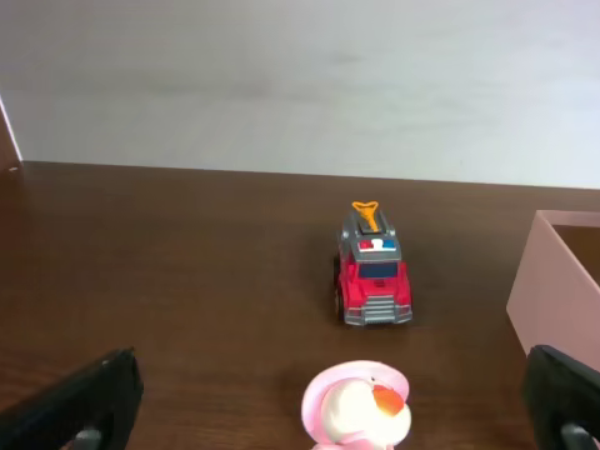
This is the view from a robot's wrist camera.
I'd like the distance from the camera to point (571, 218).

29.6 centimeters.

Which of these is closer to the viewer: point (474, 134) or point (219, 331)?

Point (219, 331).

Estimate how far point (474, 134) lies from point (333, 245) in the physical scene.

28.3 centimeters.

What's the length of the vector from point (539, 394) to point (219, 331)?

29.1 centimeters.

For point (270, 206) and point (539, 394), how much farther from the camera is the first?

45.8 centimeters.

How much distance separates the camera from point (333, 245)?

45.5 centimeters.

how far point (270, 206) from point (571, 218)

35.0 centimeters.

